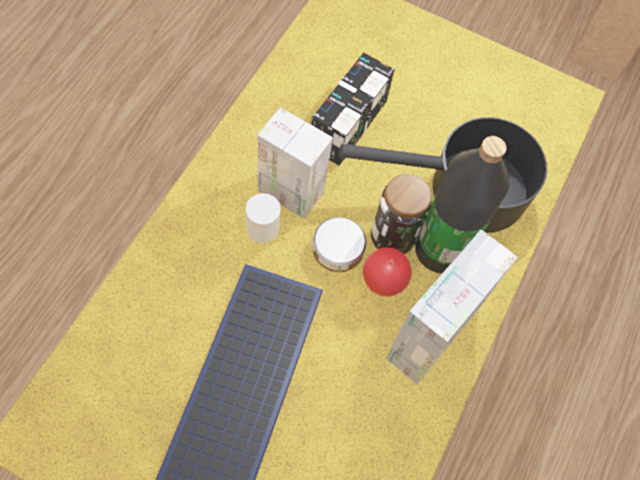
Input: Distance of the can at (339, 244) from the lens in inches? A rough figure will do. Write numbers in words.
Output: Forty-seven inches
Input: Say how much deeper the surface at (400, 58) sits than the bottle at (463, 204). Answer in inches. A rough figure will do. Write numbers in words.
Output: Fifteen inches
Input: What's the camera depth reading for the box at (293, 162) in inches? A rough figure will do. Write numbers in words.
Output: Forty-four inches
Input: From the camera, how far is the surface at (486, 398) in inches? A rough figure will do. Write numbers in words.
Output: Seventy-eight inches
